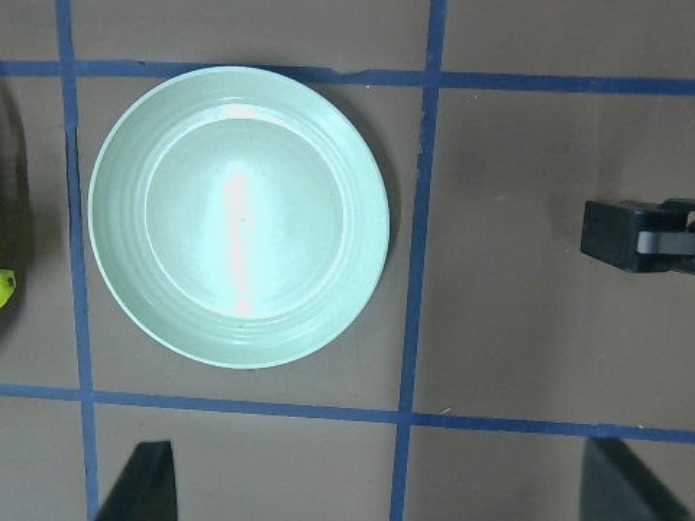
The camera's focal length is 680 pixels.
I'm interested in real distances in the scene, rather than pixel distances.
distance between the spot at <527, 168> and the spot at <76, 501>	42 cm
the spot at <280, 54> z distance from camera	44 cm
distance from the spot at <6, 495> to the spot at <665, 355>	51 cm
